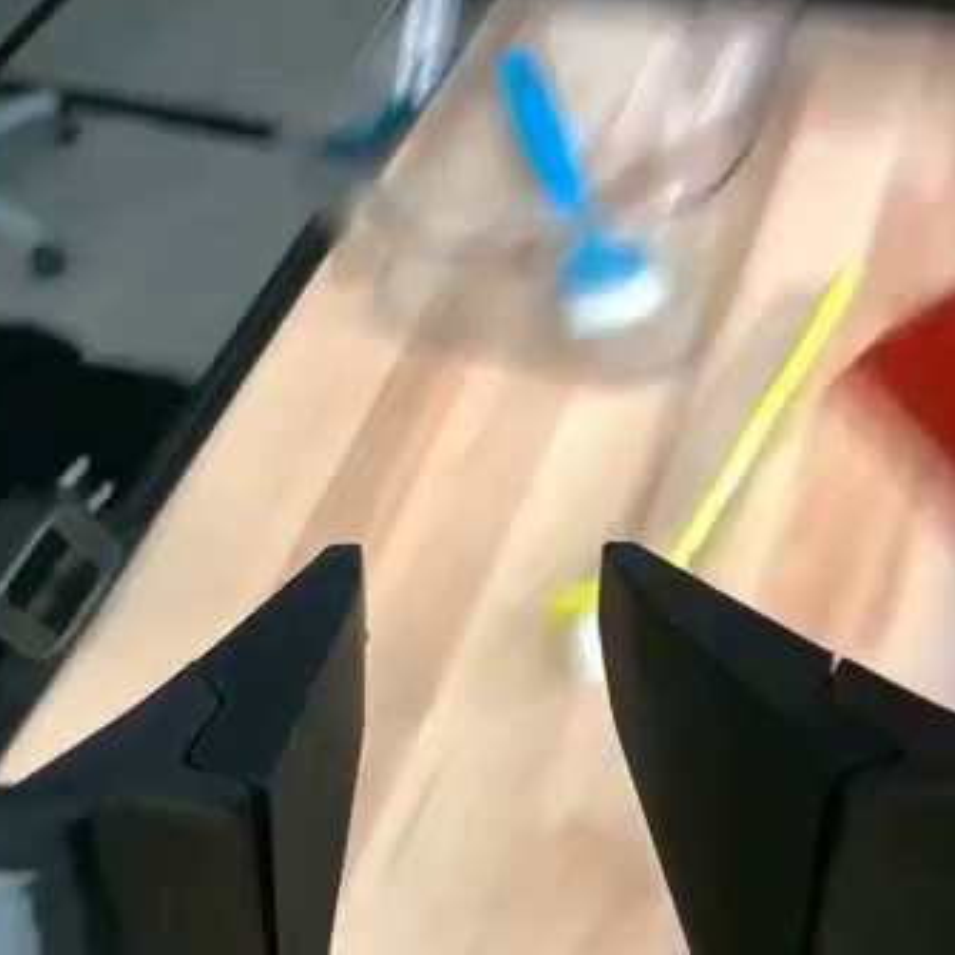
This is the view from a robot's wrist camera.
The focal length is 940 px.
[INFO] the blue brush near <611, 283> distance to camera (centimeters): 37.4
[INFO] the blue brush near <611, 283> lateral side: right
